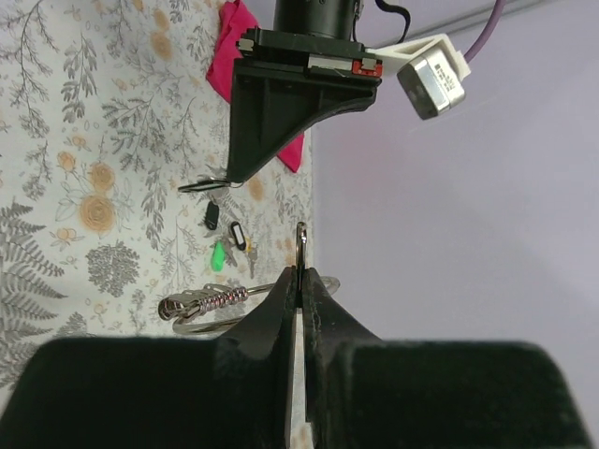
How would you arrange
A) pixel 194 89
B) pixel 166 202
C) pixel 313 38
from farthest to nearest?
1. pixel 194 89
2. pixel 166 202
3. pixel 313 38

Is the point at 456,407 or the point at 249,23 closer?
the point at 456,407

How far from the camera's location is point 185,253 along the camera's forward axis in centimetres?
48.0

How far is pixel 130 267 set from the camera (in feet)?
1.320

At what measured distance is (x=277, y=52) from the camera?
0.796ft

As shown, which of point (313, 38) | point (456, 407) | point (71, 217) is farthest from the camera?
point (71, 217)

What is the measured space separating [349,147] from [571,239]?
19.46 inches

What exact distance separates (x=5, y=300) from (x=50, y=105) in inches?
7.30

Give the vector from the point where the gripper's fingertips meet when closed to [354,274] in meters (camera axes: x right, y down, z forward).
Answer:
(0.114, 0.083, 0.663)

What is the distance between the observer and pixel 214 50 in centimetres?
60.0

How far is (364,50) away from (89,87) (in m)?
0.309

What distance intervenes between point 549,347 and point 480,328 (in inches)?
4.28

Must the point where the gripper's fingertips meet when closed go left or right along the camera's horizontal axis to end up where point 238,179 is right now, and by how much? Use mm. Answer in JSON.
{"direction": "left", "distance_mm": 48}

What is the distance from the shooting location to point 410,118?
2.756ft

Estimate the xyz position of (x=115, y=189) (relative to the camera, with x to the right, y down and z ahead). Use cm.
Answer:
(-20.5, -4.3, 39.9)

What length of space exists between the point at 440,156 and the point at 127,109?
24.23 inches

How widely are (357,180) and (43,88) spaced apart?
643 mm

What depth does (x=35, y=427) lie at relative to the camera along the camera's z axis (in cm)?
3.0

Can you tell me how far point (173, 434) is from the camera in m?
0.030

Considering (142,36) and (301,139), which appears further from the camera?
(301,139)

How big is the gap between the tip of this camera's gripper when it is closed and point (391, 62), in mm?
169

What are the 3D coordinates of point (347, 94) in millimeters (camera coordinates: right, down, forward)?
(31, -92, 252)

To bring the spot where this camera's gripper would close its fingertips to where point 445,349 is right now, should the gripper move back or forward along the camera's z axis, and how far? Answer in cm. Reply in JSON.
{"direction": "back", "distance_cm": 11.5}

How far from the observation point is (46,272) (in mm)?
324

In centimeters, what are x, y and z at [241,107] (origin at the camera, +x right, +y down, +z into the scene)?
(-4.4, -8.6, 25.8)

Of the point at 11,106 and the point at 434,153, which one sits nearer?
the point at 11,106

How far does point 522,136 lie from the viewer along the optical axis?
715 mm
